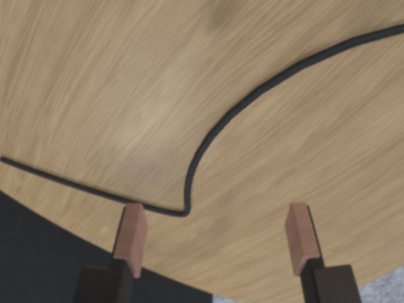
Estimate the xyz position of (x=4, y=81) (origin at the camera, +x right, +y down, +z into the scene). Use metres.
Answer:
(-0.170, -0.058, 0.207)

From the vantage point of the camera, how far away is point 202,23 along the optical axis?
17.1 cm

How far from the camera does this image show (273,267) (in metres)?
0.360

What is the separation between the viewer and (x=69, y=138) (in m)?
0.241

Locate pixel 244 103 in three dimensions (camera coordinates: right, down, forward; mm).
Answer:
(29, -33, 199)

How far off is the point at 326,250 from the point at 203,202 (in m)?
0.178

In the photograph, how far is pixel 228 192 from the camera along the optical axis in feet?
0.881

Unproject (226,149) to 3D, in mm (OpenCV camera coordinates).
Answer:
(20, -2, 235)

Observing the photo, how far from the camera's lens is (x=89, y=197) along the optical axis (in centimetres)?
29.3

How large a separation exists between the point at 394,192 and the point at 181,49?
0.250 metres

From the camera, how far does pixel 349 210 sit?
277 mm

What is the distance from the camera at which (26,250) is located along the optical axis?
498 mm

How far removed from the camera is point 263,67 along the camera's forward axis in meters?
0.187

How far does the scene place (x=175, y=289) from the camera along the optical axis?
2.223 ft

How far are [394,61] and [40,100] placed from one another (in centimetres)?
27.7
